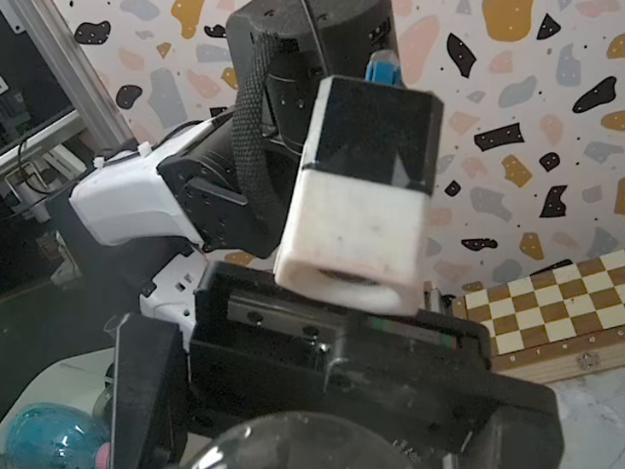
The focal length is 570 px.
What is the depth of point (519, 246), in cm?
72.0
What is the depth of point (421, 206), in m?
0.140
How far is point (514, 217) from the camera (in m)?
0.705
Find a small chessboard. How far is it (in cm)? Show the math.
Position in the image: (617, 309)
Edges: (581, 262), (606, 368)
Span in the image = √((606 − 581)² + (368 − 262)²) = 109 px
True span ≈ 11.4 cm
Distance from the camera = focal length × true span ÷ span in the image = 570 × 11.4 ÷ 109 = 59.6 cm
